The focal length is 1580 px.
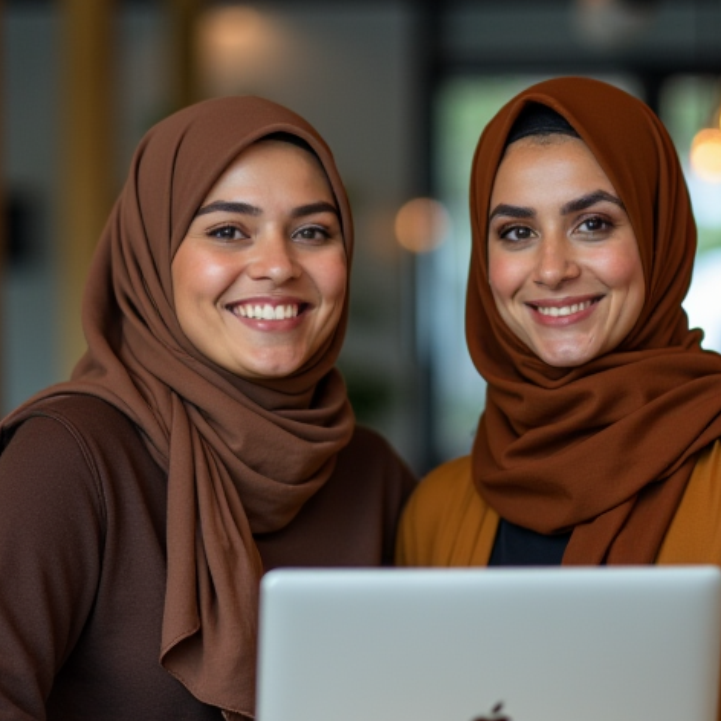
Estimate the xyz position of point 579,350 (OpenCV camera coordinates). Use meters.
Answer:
(0.30, -0.01, 2.17)

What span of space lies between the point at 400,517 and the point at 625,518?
484mm

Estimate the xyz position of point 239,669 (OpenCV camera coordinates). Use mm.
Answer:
(-146, 370, 1886)

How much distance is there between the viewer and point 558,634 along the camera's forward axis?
1.43 m

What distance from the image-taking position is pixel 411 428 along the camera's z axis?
378 inches

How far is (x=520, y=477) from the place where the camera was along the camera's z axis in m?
2.15

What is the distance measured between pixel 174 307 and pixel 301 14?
311 inches

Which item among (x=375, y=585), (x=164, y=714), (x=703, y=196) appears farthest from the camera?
(x=703, y=196)

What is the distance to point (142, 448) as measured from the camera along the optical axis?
2047 millimetres

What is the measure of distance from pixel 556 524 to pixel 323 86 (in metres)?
7.86

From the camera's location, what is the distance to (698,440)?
2.00 meters

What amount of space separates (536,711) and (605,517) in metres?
0.66

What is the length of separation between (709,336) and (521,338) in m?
7.44

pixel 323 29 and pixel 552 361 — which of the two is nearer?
pixel 552 361

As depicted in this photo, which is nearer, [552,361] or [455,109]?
[552,361]

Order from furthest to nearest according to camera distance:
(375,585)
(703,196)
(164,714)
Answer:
(703,196) → (164,714) → (375,585)

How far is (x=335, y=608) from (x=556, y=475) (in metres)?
0.76

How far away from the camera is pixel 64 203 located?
8044mm

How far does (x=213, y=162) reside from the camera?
2116 millimetres

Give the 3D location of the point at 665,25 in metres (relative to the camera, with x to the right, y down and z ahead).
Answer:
(1.82, -2.00, 9.50)

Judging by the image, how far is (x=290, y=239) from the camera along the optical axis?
7.14ft

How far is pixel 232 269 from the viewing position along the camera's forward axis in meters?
2.12

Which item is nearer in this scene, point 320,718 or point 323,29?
point 320,718
